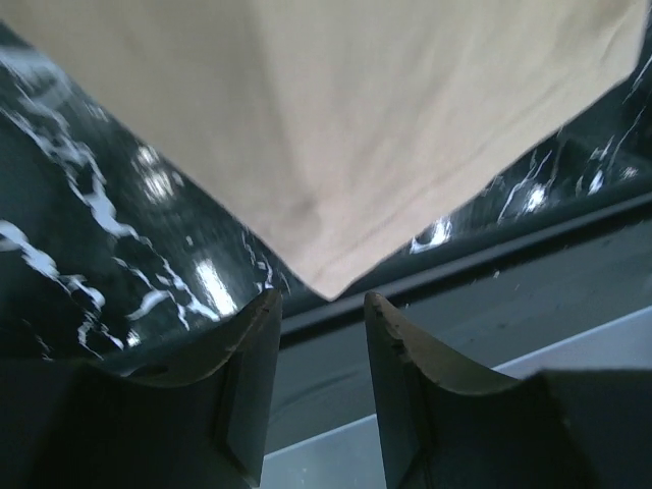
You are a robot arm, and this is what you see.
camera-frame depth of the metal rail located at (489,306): 27.1 centimeters
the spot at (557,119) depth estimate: 18.6 centimeters
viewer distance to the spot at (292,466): 34.0 centimeters
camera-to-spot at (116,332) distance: 19.0 centimeters
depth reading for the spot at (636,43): 17.2 centimeters
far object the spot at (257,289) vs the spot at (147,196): The spot at (257,289)
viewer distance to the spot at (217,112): 13.9 centimeters
